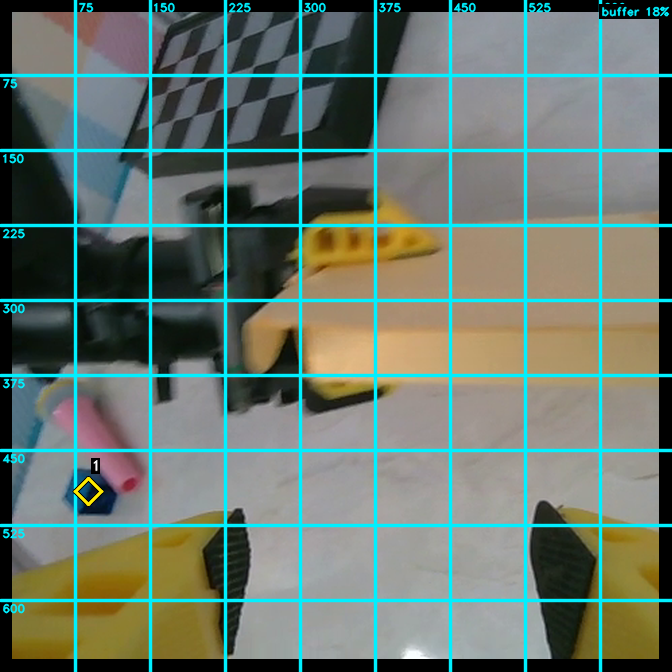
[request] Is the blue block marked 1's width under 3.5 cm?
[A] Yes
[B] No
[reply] B
